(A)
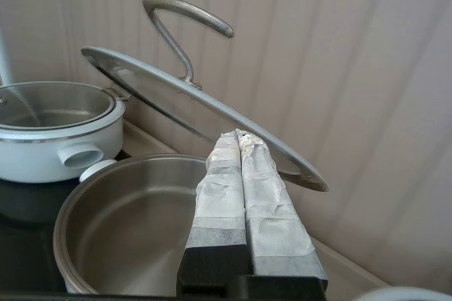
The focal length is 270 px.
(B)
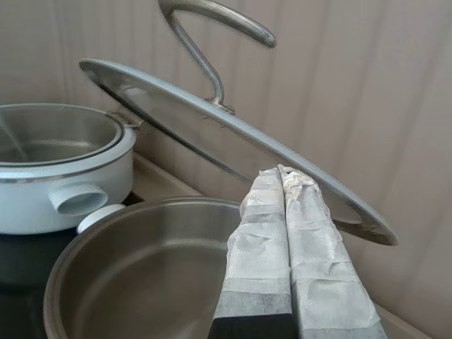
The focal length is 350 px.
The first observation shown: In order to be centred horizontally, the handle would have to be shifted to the right.
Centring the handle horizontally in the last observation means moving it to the right.
